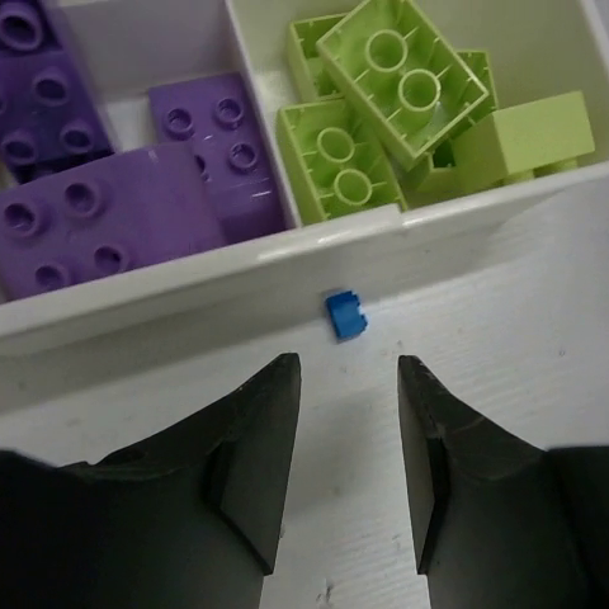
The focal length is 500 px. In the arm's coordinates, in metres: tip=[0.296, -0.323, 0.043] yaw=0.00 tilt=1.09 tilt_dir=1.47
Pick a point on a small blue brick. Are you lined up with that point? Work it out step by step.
Small blue brick: pixel (348, 320)
Where the gripper would land if lowered straight down: (340, 373)
Gap right in the picture ~ 0.002 m
Gap up in the picture ~ 0.018 m
Picture right, in the arm's axes = (cos(yaw), sin(yaw)) = (cos(0.00), sin(0.00)) = (1.000, 0.000)
Picture up, in the arm's axes = (-sin(yaw), cos(yaw)) = (0.000, 1.000)
Move = gap right * picture right + gap up * picture up = 0.002 * (1.000, 0.000) + 0.018 * (0.000, 1.000) = (0.002, 0.018) m
New position = tip + move = (0.296, -0.323) + (0.002, 0.018) = (0.298, -0.305) m
Distance to move = sqrt(0.002**2 + 0.018**2) = 0.018 m
Lined up (within 0.02 m)? 0.018 < 0.02, so yes
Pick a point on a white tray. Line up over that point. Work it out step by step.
White tray: pixel (547, 45)
Where the gripper would land if lowered straight down: (340, 373)
Gap right in the picture ~ 0.065 m
Gap up in the picture ~ 0.110 m
Picture right, in the arm's axes = (cos(yaw), sin(yaw)) = (cos(0.00), sin(0.00)) = (1.000, 0.000)
Picture up, in the arm's axes = (-sin(yaw), cos(yaw)) = (0.000, 1.000)
Move = gap right * picture right + gap up * picture up = 0.065 * (1.000, 0.000) + 0.110 * (0.000, 1.000) = (0.065, 0.110) m
New position = tip + move = (0.296, -0.323) + (0.065, 0.110) = (0.361, -0.213) m
Distance to move = sqrt(0.065**2 + 0.110**2) = 0.128 m
Lined up before moving (within 0.02 m)? 0.128 >= 0.02, so no
